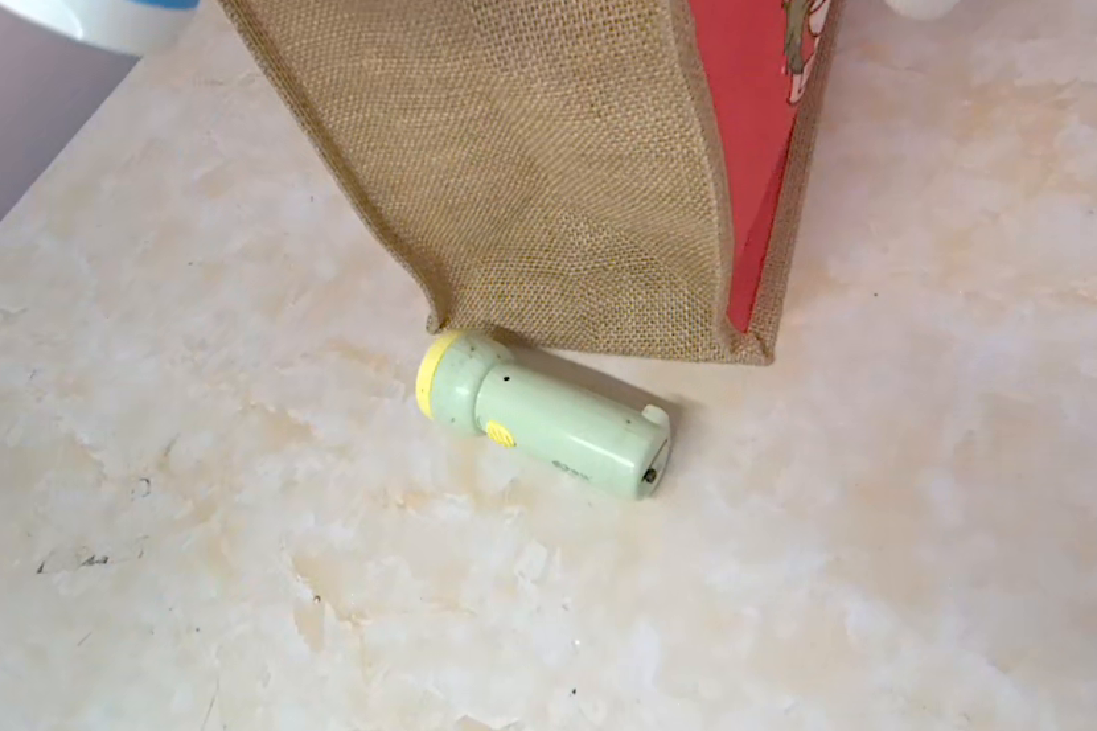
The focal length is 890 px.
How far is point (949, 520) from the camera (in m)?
0.363
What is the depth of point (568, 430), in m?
0.395
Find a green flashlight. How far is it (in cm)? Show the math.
Position in the image: (487, 395)
Edge pixels: (420, 364), (666, 462)
Span in the image = √((666 - 420)² + (462 - 364)²) = 265 px
Physical span ≈ 12.5 cm
Depth = focal length × physical span / span in the image = 890 × 12.5 / 265 = 42.0 cm
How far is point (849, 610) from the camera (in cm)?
35.8
